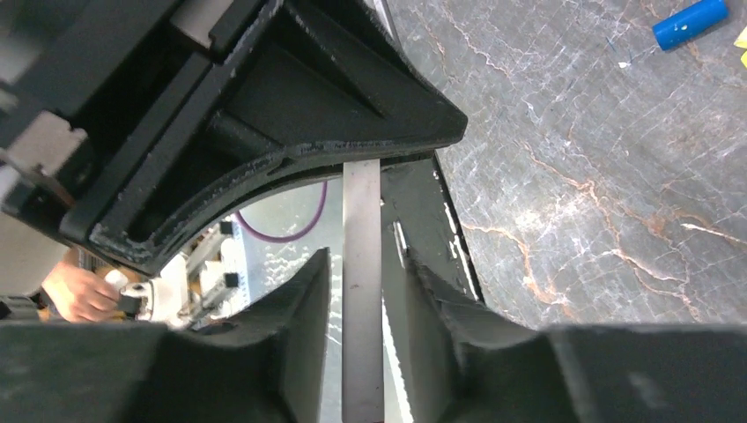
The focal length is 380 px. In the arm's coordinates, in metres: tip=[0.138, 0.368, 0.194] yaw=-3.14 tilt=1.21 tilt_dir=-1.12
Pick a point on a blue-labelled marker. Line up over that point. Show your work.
Blue-labelled marker: at (685, 24)
Going straight down, the gripper lands at: (566, 254)
Gap right in the picture ≈ 0.079 m
Gap up in the picture ≈ 0.130 m
Picture right, in the arm's axes = (cos(yaw), sin(yaw)) = (cos(-3.14), sin(-3.14)) = (-1.000, -0.002)
Picture up, in the arm's axes = (-sin(yaw), cos(yaw)) = (0.002, -1.000)
Move = gap right * picture right + gap up * picture up = 0.079 * (-1.000, -0.002) + 0.130 * (0.002, -1.000) = (-0.079, -0.130) m
Target = tip + move = (0.138, 0.368) + (-0.079, -0.130) = (0.059, 0.238) m
Length of the move = sqrt((-0.079)^2 + (-0.130)^2) = 0.152 m
Lined up already (within 0.02 m)? 0.152 >= 0.02, so no
